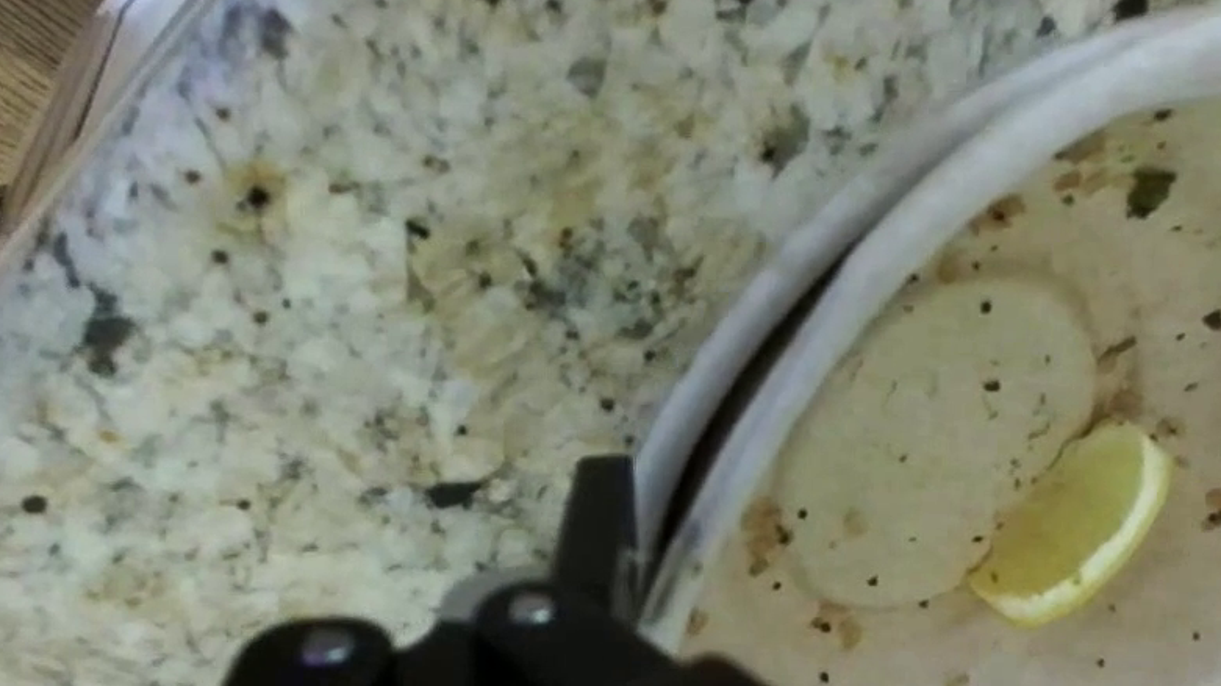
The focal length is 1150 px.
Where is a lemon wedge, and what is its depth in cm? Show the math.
Location: (1073, 521)
Opposite edges: (993, 610), (1159, 444)
Apparent size = √((1159 - 993)² + (610 - 444)²) = 235 px
Actual size ≈ 5.6 cm
Distance from the camera = focal length × actual size / apparent size = 1150 × 5.6 / 235 = 27.4 cm
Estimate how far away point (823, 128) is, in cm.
22.2
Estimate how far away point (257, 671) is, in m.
0.10
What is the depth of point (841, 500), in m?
0.26
